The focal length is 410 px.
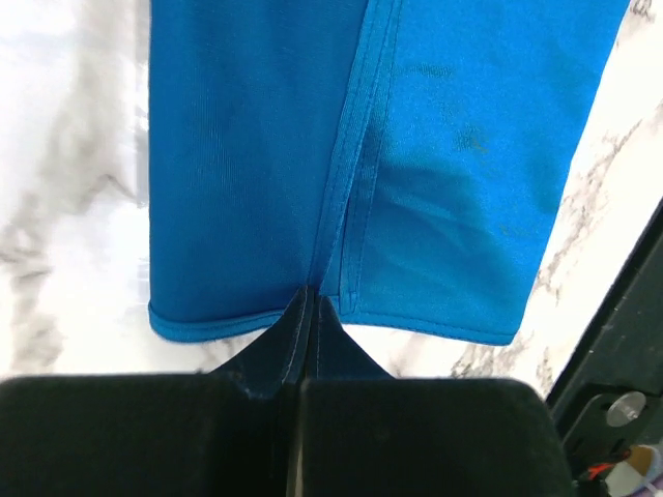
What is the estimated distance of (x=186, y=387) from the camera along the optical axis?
0.033m

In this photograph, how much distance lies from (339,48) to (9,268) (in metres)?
0.134

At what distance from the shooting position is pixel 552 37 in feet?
0.490

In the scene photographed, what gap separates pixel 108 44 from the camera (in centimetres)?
11.9

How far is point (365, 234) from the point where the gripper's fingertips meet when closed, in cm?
3.3

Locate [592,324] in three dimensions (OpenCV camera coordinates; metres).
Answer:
(0.152, 0.042, 0.237)

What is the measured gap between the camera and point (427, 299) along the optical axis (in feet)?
0.583

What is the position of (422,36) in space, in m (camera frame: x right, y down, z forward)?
(0.030, -0.075, 0.138)

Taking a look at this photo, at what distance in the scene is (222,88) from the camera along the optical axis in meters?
0.123

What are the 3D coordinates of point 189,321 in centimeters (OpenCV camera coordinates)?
(-5.2, 2.4, 14.5)

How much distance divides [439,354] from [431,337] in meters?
0.014

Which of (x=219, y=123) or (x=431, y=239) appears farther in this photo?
(x=431, y=239)

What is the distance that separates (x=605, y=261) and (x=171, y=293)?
0.215 m

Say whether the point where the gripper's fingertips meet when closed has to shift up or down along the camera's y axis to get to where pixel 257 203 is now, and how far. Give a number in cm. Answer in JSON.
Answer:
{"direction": "up", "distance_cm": 3.6}

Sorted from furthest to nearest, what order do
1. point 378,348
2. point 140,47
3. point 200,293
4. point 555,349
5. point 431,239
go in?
point 555,349 → point 378,348 → point 431,239 → point 200,293 → point 140,47

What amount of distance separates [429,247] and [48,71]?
0.469ft

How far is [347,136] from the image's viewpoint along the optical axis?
0.465 feet

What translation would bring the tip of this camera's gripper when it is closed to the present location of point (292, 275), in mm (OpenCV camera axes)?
(-9, -10, 4)

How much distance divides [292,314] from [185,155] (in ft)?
0.198

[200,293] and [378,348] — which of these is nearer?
[200,293]

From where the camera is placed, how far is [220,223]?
137mm

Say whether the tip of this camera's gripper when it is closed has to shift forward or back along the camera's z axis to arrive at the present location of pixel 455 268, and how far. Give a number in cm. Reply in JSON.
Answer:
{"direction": "forward", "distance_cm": 2.5}

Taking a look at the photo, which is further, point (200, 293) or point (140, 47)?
point (200, 293)

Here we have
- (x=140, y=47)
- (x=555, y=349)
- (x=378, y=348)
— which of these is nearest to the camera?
(x=140, y=47)

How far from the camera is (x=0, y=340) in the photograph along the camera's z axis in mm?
147

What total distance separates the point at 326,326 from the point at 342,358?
22 millimetres

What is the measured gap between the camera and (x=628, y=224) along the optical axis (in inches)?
8.19
